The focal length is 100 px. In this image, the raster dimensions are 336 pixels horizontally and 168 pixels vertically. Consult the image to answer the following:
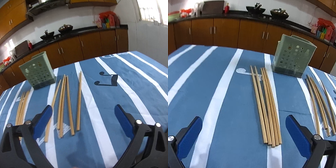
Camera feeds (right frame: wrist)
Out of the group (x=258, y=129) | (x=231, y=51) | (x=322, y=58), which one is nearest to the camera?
(x=258, y=129)

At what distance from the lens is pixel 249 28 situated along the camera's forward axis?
1244mm

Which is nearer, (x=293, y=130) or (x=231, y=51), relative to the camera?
(x=293, y=130)

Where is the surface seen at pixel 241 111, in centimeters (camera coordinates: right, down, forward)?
(-2.2, 5.8, 20.8)

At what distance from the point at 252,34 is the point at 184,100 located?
134.0 centimetres

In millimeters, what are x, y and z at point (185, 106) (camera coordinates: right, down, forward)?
(-146, 50, 181)

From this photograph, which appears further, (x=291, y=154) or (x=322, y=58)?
(x=322, y=58)

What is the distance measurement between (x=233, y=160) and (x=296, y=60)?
341mm

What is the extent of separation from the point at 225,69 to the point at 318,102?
32.4 centimetres

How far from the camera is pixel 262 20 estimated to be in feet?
3.835

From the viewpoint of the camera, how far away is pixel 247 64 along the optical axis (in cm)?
36.6

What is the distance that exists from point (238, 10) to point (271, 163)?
2031 mm

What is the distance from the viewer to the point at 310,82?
35.9cm

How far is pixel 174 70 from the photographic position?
269 mm

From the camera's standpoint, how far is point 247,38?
52.59 inches

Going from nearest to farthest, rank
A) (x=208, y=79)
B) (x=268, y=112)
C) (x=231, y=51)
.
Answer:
(x=268, y=112)
(x=208, y=79)
(x=231, y=51)

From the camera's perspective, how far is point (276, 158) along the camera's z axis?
0.138 metres

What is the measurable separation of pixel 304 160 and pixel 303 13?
225.0 cm

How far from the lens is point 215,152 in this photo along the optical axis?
13.0cm

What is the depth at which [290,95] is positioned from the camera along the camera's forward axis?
277 millimetres

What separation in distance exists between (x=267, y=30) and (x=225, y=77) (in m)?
1.254

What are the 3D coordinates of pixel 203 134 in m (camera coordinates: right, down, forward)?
(-0.087, 0.091, 0.148)

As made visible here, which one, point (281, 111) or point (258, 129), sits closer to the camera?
point (258, 129)
